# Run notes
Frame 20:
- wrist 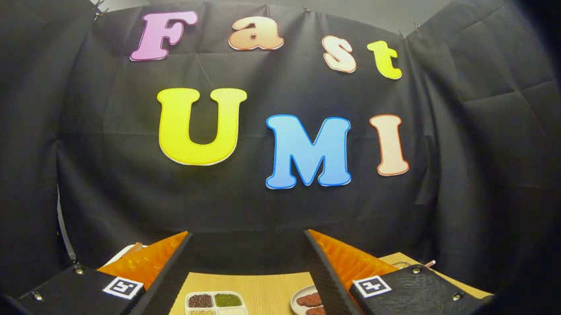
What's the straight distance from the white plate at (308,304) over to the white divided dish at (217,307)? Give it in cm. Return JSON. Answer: {"estimate_cm": 24.4}
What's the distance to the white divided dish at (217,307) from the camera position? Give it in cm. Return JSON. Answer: {"estimate_cm": 43.8}
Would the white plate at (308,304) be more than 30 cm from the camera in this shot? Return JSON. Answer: {"estimate": true}
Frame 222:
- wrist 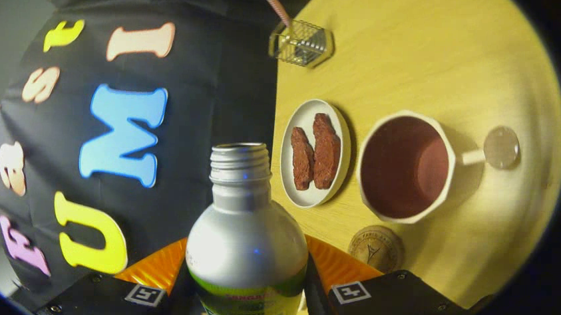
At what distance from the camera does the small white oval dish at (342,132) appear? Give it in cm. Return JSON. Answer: {"estimate_cm": 32.7}
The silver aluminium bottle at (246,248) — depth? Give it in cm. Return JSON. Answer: {"estimate_cm": 8.6}
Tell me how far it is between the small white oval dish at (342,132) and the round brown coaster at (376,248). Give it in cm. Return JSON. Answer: {"estimate_cm": 19.9}
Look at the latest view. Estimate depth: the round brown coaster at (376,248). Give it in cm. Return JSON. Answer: {"estimate_cm": 23.6}
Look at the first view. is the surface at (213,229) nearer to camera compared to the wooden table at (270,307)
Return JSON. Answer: {"estimate": false}
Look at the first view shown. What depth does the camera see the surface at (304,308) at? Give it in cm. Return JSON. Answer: {"estimate_cm": 45.0}
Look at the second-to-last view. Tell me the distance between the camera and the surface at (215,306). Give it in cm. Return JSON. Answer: {"estimate_cm": 44.3}
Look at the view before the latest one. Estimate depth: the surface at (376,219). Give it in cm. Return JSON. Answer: {"estimate_cm": 82.7}
